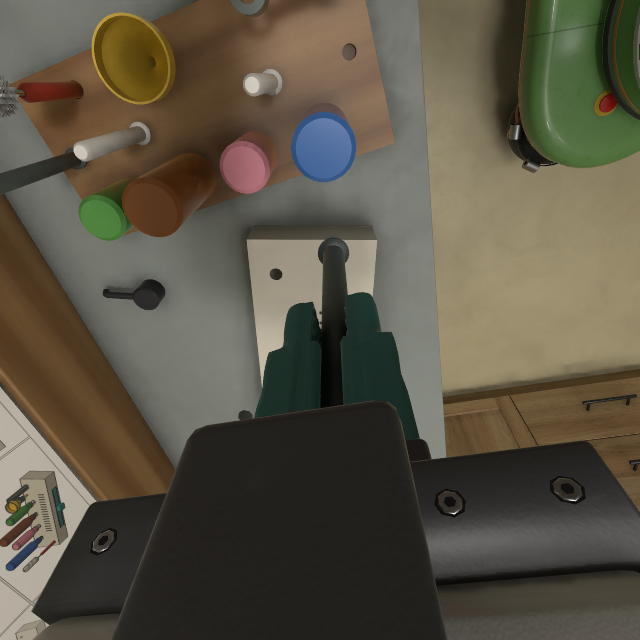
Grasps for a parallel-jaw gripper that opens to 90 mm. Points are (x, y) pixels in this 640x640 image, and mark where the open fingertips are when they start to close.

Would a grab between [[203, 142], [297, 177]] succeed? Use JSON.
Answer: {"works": false, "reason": "blocked"}

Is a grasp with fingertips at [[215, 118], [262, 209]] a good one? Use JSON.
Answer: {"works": true}

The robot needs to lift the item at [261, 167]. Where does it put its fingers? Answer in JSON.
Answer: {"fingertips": [[223, 126], [278, 191]]}

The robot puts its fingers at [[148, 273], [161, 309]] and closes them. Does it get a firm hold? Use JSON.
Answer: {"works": true}

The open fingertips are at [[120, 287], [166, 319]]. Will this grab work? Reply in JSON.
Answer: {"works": false, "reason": "finger_hits_object"}

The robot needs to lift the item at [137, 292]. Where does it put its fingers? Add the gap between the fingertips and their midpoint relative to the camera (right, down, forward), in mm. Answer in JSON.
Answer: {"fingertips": [[139, 263], [147, 316]], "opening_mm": 66, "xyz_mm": [-195, -31, 434]}

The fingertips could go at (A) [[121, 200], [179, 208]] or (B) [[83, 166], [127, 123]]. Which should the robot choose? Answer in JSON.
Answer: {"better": "B", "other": "misses"}

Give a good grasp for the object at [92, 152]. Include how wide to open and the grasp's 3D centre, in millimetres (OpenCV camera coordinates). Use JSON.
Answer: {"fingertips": [[84, 121], [123, 167]], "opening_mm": 36, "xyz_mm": [-153, -124, 278]}

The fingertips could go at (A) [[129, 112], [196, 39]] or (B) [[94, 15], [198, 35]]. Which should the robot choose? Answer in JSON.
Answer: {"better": "B", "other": "blocked"}

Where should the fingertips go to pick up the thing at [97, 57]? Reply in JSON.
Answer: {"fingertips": [[138, 106], [159, 12]]}

